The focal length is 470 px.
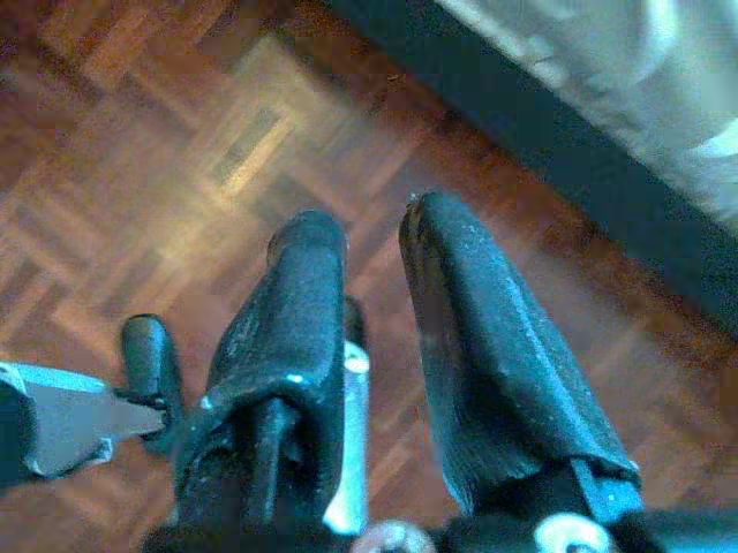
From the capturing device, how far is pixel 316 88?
2.087ft

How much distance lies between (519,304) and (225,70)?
0.67 metres

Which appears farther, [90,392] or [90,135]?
[90,135]

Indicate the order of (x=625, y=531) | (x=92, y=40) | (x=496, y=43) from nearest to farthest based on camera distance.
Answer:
(x=625, y=531) < (x=496, y=43) < (x=92, y=40)

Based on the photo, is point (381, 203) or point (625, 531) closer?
point (625, 531)

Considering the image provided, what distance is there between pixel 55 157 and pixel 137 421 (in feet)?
1.30

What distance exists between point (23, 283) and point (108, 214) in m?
0.16

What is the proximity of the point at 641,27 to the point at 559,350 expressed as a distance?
1.063 ft

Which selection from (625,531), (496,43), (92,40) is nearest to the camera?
(625,531)

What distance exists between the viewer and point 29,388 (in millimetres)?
349

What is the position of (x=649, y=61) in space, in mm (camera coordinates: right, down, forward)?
(195, -143, 313)

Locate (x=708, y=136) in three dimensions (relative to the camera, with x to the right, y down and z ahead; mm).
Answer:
(249, -97, 331)

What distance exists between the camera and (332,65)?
2.074 feet

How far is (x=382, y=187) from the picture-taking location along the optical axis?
65.0cm

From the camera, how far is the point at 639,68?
32.3 centimetres

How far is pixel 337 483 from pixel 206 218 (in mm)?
632

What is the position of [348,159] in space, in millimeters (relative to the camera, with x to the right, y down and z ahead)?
(-25, -155, 646)

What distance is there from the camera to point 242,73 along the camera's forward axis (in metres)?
0.64

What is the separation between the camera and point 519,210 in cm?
64.9

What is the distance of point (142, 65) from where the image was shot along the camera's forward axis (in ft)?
2.08

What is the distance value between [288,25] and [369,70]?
12.6 centimetres

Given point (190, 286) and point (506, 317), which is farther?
point (190, 286)

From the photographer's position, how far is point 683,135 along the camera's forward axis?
1.141ft
